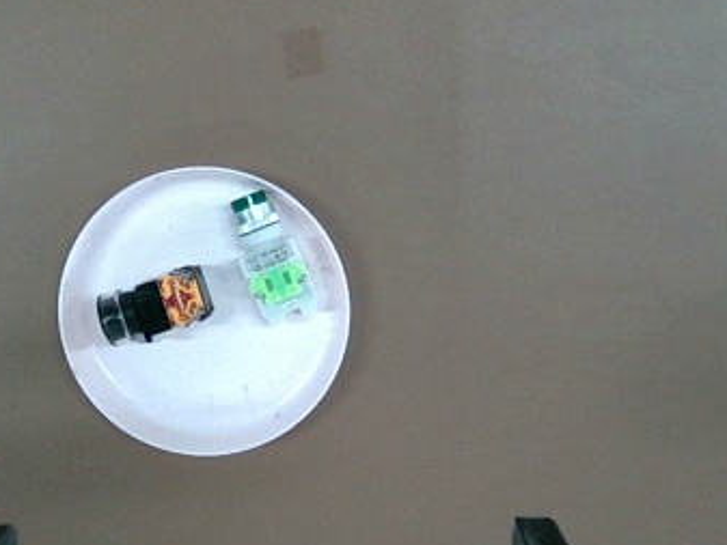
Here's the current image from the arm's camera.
> Teleop here, how wide is the plate @ (218,386) so I can set the jaws?
(a) 27.6 cm (b) 18.5 cm
b
